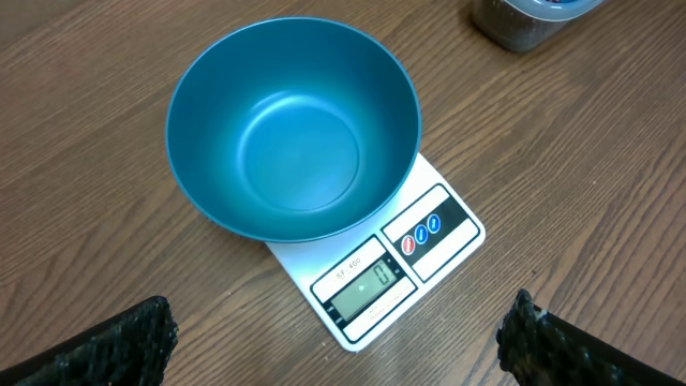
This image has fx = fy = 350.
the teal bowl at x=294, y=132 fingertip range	22 centimeters.
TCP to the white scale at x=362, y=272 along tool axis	15 centimeters.
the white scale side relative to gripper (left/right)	Right.
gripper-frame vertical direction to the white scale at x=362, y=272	Down.
